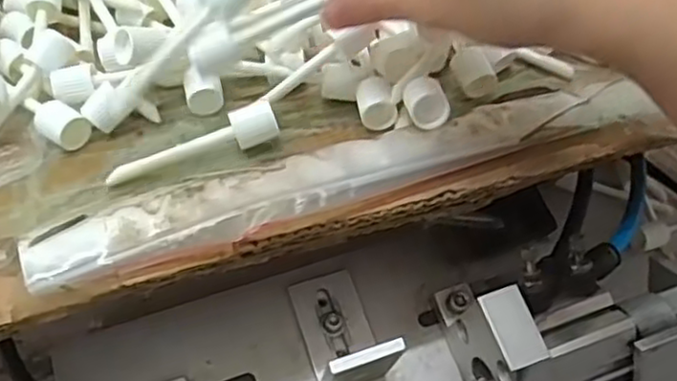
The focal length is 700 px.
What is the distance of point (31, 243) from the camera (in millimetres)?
287

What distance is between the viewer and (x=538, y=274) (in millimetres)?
330

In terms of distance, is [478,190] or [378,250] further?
[378,250]

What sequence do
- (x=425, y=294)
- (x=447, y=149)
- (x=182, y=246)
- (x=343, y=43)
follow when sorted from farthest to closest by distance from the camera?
(x=425, y=294) → (x=343, y=43) → (x=447, y=149) → (x=182, y=246)

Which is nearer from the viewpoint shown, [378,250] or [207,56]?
[207,56]

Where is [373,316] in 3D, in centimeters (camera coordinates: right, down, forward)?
(1.9, 6.8, 37.8)

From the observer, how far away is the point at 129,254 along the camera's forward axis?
11.16 inches

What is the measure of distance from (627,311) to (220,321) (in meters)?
0.21

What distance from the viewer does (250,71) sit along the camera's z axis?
355 mm

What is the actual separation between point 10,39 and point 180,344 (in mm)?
192

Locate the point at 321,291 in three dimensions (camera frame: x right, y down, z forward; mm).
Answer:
(-9, 55, 379)

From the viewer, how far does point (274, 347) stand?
368 millimetres

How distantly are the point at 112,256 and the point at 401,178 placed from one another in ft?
0.42

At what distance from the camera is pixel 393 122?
0.34m

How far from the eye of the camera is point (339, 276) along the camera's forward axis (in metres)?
0.38

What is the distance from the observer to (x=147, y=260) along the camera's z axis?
28.6 centimetres

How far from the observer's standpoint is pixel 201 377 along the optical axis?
359mm

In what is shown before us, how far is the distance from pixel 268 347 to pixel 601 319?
6.63 inches

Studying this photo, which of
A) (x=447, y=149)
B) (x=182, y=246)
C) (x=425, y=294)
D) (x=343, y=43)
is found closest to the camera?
(x=182, y=246)

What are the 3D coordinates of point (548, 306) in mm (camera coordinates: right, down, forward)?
(99, 55, 330)

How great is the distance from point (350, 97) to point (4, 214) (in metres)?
0.17

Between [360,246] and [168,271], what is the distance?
0.426ft

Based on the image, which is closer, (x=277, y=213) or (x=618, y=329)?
(x=277, y=213)
